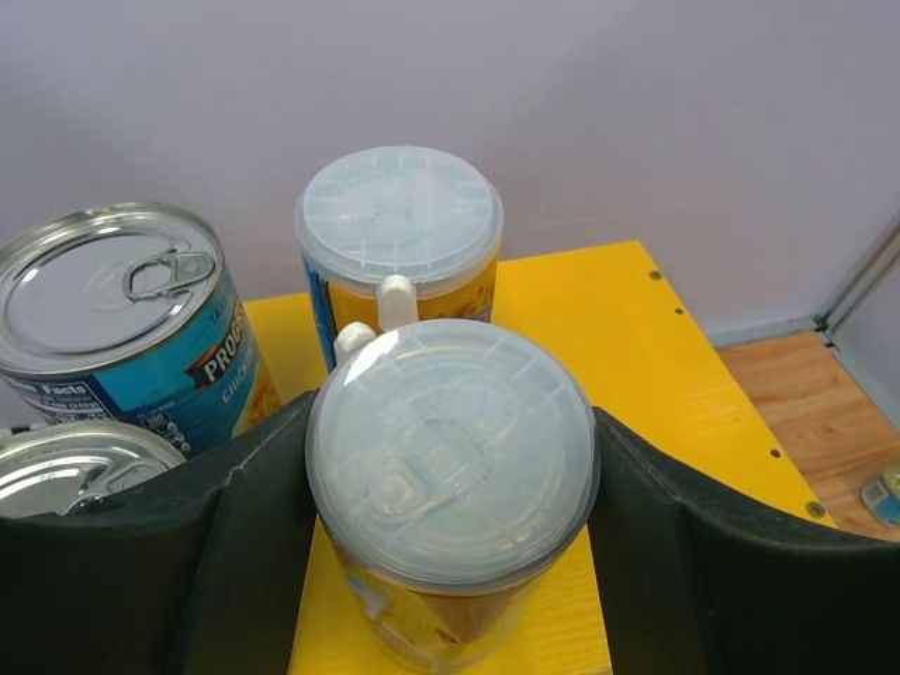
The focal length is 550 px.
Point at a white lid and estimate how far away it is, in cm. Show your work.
Position in the image: (454, 467)
Opposite edges: (307, 456), (594, 456)
Apparent size = 594 - 307 = 287 px
Real size ~ 6.1 cm
Distance from the camera = focal length * real size / apparent size = 550 * 6.1 / 287 = 11.7 cm
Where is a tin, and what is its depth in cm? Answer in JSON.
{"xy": [123, 324], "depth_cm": 18.2}
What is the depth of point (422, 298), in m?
0.161
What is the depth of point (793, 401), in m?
0.726
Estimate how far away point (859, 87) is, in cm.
53.4
